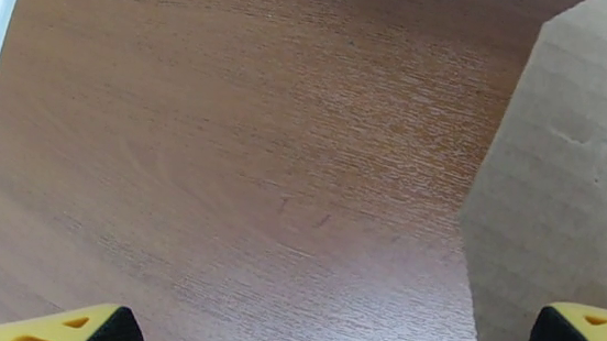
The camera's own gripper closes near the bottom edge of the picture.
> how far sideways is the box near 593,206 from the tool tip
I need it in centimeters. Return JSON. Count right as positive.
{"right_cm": 5.4}
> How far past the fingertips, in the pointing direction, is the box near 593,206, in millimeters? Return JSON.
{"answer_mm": 11}
